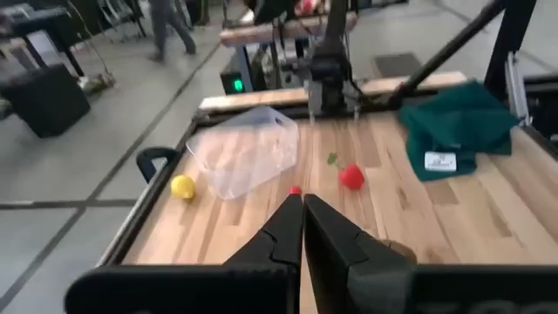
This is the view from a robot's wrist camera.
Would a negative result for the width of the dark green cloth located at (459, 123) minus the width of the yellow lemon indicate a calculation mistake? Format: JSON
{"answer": "yes"}

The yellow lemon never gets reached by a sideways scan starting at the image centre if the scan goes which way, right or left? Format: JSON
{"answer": "right"}

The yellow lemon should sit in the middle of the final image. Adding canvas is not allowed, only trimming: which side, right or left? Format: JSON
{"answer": "right"}

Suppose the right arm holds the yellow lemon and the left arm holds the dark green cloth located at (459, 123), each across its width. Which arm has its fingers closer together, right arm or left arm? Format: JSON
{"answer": "right arm"}

